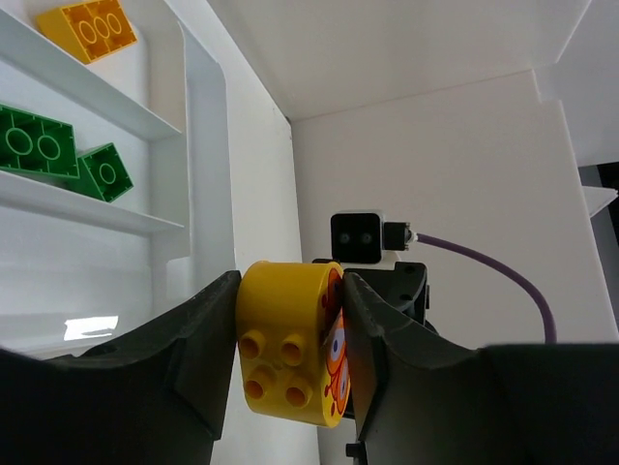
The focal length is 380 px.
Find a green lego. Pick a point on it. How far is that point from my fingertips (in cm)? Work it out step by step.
Where the fingertips would meet: pixel (296, 279), depth ≈ 14.9 cm
Green lego: pixel (37, 144), depth ≈ 19.1 cm
Forward = object depth - fingertip depth = 19.1 - 14.9 = 4.2 cm
Right of the fingertips ≈ -13.4 cm
Down from the fingertips ≈ -6.4 cm
Distance = √(forward² + right² + down²) = √(4.2² + (-13.4)² + (-6.4)²) = 15.4 cm
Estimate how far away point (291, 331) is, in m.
0.126
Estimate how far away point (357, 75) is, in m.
0.722
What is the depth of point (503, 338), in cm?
68.1
